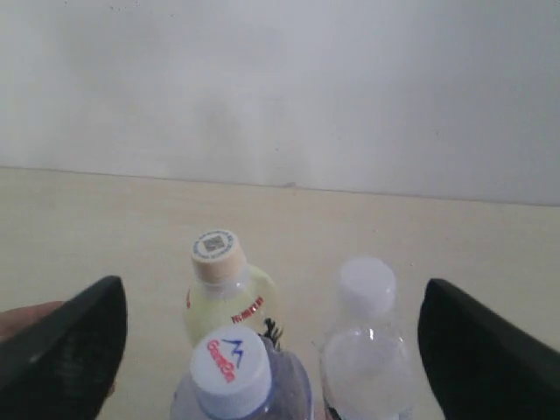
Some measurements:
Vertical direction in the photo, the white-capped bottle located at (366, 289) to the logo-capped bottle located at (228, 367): down.
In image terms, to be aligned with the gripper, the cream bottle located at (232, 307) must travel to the right.
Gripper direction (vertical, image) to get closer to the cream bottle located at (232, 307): down.
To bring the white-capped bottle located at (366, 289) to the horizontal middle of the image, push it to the left.
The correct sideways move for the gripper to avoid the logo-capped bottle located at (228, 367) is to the right.
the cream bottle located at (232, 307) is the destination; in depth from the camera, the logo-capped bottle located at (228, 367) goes farther
